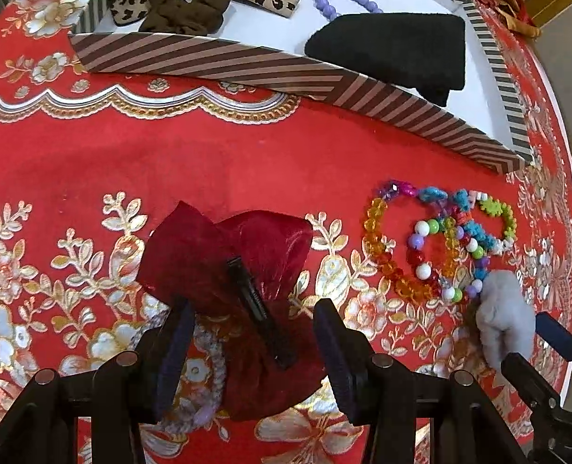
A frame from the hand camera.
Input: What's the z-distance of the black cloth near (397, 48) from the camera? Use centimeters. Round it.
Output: 12 cm.
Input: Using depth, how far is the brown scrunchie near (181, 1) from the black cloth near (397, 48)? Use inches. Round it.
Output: 5 in.
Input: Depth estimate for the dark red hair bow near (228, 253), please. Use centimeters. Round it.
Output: 12 cm.
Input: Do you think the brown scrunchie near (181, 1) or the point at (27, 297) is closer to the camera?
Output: The point at (27, 297).
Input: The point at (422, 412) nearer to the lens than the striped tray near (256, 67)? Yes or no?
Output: Yes.
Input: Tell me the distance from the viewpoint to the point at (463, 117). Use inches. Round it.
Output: 8 in.
